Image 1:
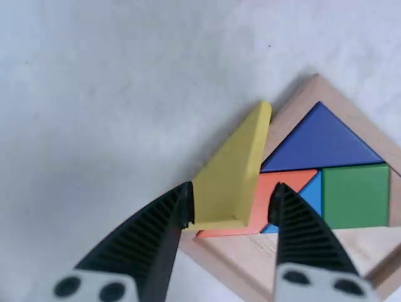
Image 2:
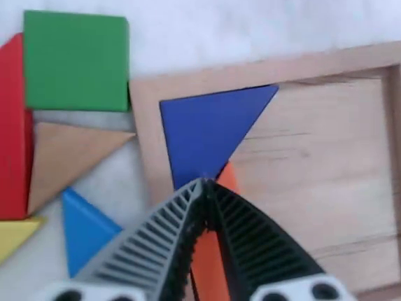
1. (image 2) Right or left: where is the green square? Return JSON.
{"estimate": "left"}
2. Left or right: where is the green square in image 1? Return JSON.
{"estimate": "right"}
